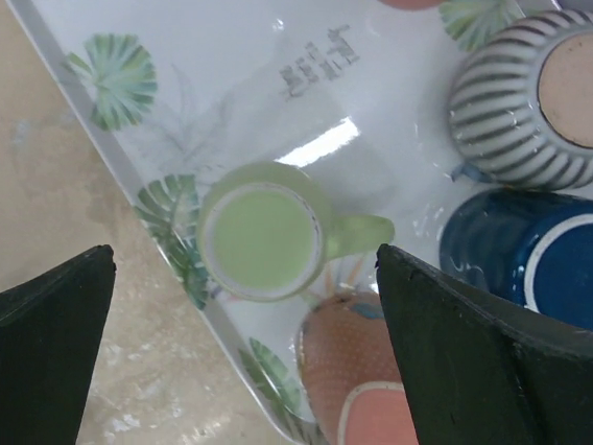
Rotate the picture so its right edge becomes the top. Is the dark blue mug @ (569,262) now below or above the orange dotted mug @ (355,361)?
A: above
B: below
A
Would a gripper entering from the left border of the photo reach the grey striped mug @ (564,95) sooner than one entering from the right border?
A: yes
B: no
B
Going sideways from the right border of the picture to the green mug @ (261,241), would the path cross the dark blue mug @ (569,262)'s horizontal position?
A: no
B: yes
B
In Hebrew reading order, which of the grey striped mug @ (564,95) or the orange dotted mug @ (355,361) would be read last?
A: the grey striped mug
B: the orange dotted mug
B
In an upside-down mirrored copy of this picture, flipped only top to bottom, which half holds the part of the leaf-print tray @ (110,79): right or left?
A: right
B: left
B
